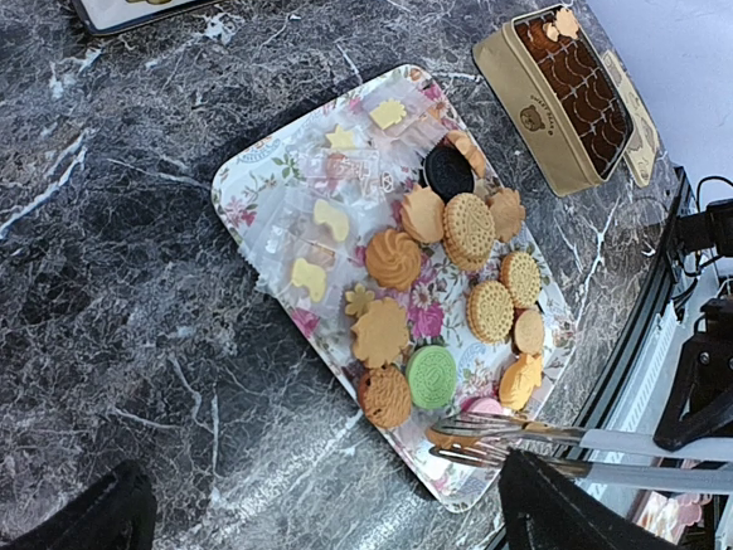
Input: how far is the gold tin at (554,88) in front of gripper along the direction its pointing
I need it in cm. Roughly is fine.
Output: 33 centimeters
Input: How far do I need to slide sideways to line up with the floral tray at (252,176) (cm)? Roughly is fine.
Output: left by 4 centimeters
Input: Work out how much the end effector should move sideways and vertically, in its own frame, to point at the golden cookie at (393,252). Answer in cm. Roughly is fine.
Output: right by 4 centimeters, down by 2 centimeters
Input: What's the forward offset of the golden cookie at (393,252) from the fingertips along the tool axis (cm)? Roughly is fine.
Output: 19 centimeters
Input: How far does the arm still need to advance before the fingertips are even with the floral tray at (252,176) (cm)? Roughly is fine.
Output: 19 centimeters
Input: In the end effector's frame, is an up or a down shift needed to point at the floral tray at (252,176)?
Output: up
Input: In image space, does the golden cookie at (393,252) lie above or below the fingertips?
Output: above
